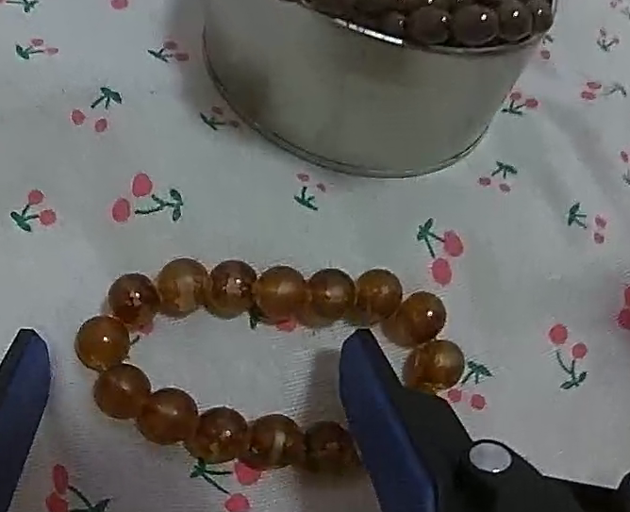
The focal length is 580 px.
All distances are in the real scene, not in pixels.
Between the spot at pixel <439, 330> and the spot at pixel <533, 303>, the distance is 1.2 inches.
From where the picture was taken, the spot at pixel <117, 148> is about 5.6 inches away.
The straight-line distance between the spot at pixel <472, 510> and the spot at pixel <438, 501> is 0.2 inches.
Of the spot at pixel <438, 501> and the spot at pixel <533, 303>, the one nearer the lens is the spot at pixel <438, 501>.
The vector from the spot at pixel <587, 378> to the spot at pixel <117, 148> has a length of 5.4 inches.
